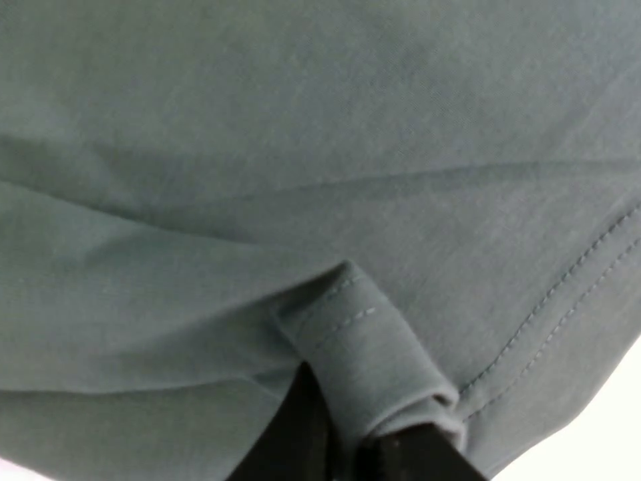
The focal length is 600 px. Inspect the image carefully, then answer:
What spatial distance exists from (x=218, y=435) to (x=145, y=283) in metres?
0.040

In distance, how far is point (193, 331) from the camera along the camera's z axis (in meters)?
0.135

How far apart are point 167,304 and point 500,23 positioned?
9.7 cm

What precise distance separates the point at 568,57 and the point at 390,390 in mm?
88

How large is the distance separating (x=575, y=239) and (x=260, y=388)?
8.5 cm

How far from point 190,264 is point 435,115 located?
0.066 metres

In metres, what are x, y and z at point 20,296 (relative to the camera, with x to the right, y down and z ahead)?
(-0.065, 0.012, 0.132)

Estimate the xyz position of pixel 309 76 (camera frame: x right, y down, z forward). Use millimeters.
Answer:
(-3, -37, 139)

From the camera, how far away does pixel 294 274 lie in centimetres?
13.5

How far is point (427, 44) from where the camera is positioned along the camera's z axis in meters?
0.137

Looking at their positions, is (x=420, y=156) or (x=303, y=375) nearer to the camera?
(x=303, y=375)

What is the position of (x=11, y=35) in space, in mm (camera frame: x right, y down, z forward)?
(-69, -46, 137)

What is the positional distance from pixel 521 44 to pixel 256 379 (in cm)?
9.8

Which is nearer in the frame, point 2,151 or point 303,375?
point 303,375

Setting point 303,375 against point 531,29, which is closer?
point 303,375

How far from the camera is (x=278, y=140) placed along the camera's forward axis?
0.462 ft

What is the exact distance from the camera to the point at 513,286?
0.486 feet

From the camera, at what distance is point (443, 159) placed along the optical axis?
0.143 m

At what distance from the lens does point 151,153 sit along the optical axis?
5.55 inches

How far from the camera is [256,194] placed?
144 millimetres

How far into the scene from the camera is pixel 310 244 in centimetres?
14.4
